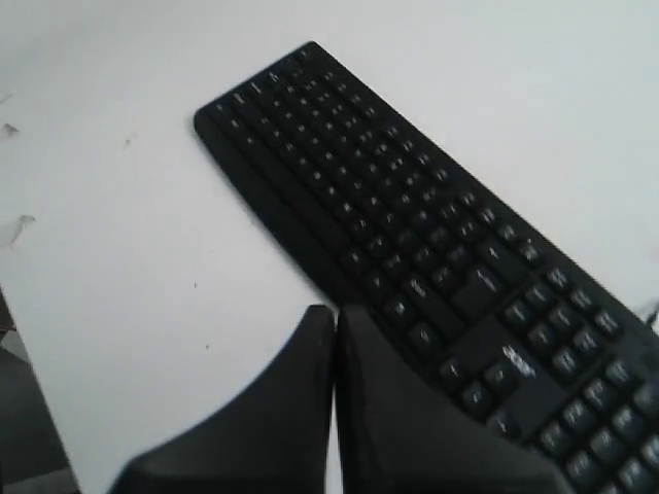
Prompt: the depth at the spot at pixel column 191, row 380?
Response: Its depth is about 34.6 centimeters.

Prompt: Say how far the spot at pixel column 595, row 61 is from the spot at pixel column 615, row 116.
Response: Around 7.0 centimeters.

Prompt: Estimate depth: the spot at pixel column 331, row 63.
Response: The camera is 47.8 centimeters from the spot at pixel column 331, row 63.

Prompt: Depth comparison between the spot at pixel column 99, row 225 and the spot at pixel column 595, row 61: which is farther?
Response: The spot at pixel column 595, row 61 is further away.

Prompt: Tell me the distance between the camera and the spot at pixel column 615, row 116.
Response: Around 44.6 centimeters.

Prompt: Estimate how far from the lens the spot at pixel column 385, row 99 is.
Response: 47.6 centimeters, roughly.

Prompt: Distance, the spot at pixel column 239, row 45 to the spot at pixel column 99, row 225?
Response: Just about 23.5 centimeters.

Prompt: Give me the depth of the spot at pixel column 239, row 45.
Response: Its depth is about 52.5 centimeters.

